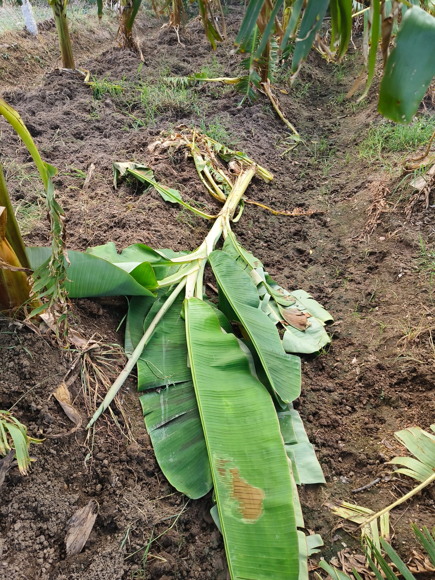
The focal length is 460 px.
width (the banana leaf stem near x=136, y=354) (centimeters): 4
